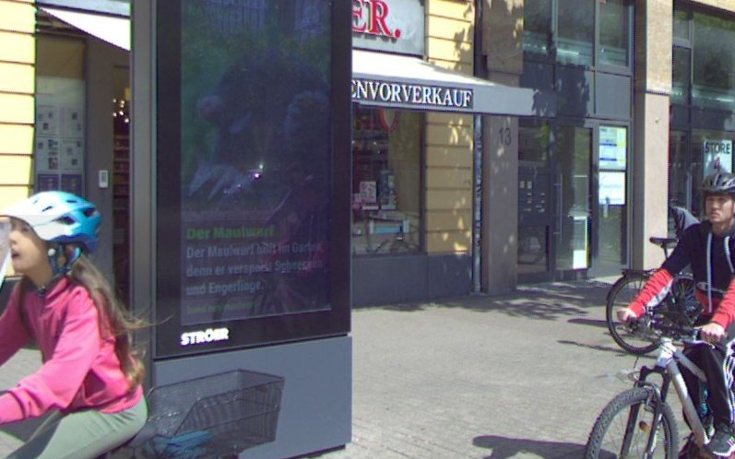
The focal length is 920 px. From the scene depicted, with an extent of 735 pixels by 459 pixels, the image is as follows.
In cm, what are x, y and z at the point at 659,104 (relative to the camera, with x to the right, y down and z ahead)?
(481, -197, 1490)

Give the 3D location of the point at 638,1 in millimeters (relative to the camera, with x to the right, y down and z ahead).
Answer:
(4414, -3565, 14683)

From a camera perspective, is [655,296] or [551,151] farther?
[551,151]

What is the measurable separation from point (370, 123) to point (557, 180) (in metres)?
2.94

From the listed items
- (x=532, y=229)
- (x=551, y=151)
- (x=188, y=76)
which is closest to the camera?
(x=188, y=76)

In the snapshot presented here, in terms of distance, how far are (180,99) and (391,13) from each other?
733 cm

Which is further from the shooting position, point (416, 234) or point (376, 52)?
point (416, 234)

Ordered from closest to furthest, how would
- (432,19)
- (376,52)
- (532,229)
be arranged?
(376,52)
(432,19)
(532,229)

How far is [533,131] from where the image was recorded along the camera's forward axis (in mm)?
15719

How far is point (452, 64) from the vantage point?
11.9 meters

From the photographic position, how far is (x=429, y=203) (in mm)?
11829

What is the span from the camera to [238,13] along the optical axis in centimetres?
475

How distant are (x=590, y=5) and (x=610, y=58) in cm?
95

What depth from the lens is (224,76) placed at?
4.67m

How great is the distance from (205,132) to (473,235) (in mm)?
8179

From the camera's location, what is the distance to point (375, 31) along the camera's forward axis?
11163 millimetres

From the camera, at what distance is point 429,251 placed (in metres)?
11.8

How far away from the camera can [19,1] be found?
835cm

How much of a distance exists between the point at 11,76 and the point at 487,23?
631 cm

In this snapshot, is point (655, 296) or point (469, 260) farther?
point (469, 260)

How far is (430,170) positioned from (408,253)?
1.07m

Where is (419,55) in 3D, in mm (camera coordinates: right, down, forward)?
(687, -2184, 11870)

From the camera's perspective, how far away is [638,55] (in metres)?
14.7
